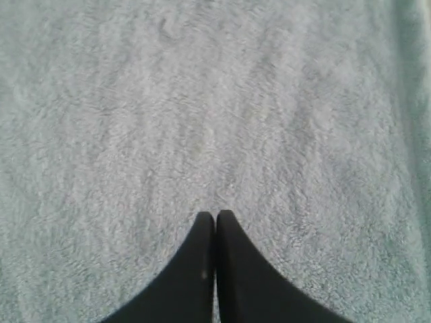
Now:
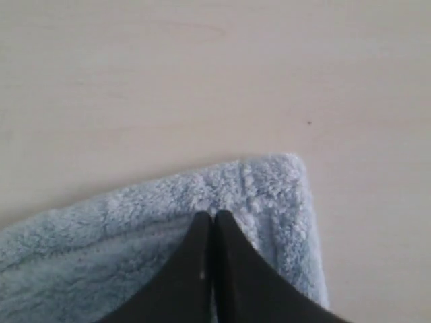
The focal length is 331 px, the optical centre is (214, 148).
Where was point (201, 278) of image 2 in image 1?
on the gripper
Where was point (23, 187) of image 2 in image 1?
out of view
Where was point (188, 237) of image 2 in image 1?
on the gripper
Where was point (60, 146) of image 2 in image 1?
out of view
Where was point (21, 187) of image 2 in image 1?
out of view
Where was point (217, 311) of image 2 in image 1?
on the gripper
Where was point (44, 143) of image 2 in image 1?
out of view
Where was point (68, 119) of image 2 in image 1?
out of view
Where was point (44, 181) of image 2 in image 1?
out of view
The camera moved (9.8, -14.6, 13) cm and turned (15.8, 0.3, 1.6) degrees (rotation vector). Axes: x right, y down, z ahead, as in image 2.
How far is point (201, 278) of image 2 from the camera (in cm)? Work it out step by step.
In image 1: it moves with the camera, so can't triangulate
Depth ~ 7.6 cm
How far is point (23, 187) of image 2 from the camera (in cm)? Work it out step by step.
In image 1: out of view, so can't triangulate
Depth ~ 12.8 cm
